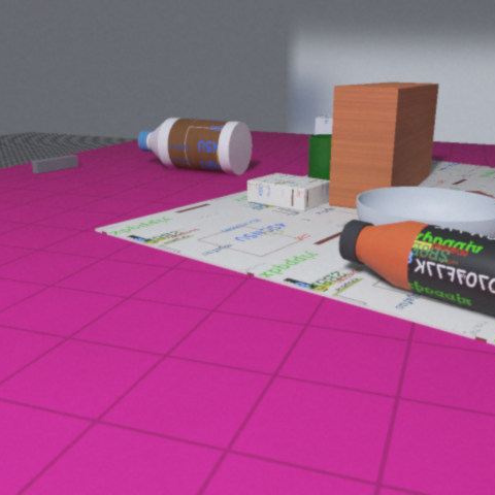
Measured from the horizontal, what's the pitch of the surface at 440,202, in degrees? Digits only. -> 74
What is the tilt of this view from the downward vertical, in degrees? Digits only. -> 72
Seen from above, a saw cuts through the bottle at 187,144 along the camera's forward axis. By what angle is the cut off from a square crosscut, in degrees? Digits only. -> 26
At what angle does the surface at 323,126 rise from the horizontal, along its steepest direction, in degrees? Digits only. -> 90
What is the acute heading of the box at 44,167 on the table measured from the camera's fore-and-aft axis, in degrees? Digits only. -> 33
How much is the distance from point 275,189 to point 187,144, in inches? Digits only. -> 8.5
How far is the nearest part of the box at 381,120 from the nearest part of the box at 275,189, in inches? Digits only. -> 0.2
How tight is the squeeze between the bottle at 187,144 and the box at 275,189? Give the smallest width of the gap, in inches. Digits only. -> 4.3
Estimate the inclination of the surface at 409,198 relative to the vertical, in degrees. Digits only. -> 11
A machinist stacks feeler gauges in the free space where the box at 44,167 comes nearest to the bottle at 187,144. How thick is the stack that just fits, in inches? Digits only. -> 3.4
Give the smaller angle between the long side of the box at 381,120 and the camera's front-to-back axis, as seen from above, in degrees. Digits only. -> 28
